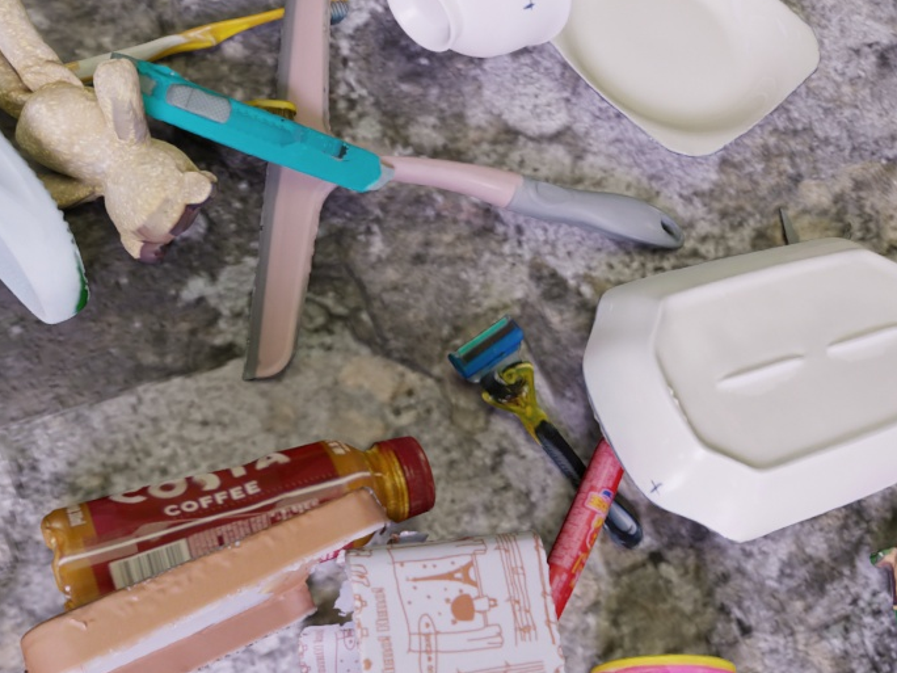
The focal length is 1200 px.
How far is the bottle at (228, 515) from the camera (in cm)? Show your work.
Opposite edges: (53, 565), (429, 463)
True span across the line of sight ≈ 18.3 cm
Span in pixels = √((429 - 53)² + (565 - 463)²) = 390 px
Depth = focal length × true span / span in pixels = 1200 × 18.3 / 390 = 56.3 cm
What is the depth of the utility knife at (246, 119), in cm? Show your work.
Opposite edges: (138, 81), (384, 183)
True span across the line of sight ≈ 13.9 cm
Span in pixels = √((384 - 138)² + (183 - 81)²) = 266 px
Depth = focal length × true span / span in pixels = 1200 × 13.9 / 266 = 62.7 cm
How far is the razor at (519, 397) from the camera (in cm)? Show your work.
Opposite edges: (482, 332), (631, 549)
True span across the line of sight ≈ 14.1 cm
Span in pixels = √((631 - 482)² + (549 - 332)²) = 263 px
Depth = focal length × true span / span in pixels = 1200 × 14.1 / 263 = 64.3 cm
